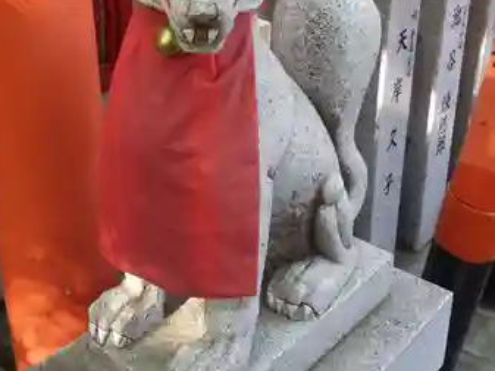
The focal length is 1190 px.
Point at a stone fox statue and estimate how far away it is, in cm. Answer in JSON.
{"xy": [226, 100], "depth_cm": 117.7}
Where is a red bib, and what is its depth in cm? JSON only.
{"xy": [182, 163], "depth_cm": 118.3}
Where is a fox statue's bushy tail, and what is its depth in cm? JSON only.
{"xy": [331, 59], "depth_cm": 135.8}
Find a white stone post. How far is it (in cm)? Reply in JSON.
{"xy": [434, 87], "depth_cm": 214.7}
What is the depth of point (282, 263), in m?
1.419
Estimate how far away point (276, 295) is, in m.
1.385
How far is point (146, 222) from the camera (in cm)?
121.2
